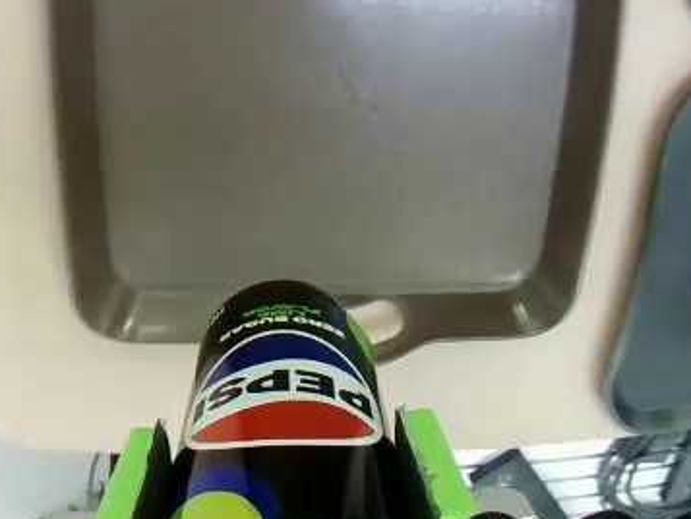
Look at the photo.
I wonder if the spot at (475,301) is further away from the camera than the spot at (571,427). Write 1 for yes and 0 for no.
0
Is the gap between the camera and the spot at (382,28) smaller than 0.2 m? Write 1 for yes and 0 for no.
0
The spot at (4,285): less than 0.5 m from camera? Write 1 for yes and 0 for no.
1
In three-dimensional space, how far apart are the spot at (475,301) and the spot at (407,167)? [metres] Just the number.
0.095
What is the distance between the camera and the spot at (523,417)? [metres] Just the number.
0.472
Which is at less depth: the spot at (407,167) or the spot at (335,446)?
spot at (335,446)
